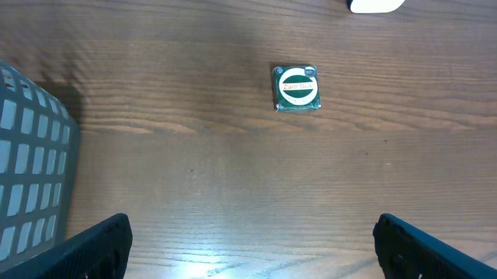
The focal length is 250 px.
how far sideways is the green packet @ (296,88) from the tool tip
I need it in centimeters. Round it.
Just about 7 cm to the right.
Is the target, the grey basket @ (39,127), left or right of where the fingers are?
Left!
From this vantage point, how far off is the grey basket @ (39,127)? I need it in centimeters. Round it.
I'd estimate 25 cm.
how far till the fingertips are even with the green packet @ (296,88)
I need it in centimeters. Round it.
Around 29 cm forward.
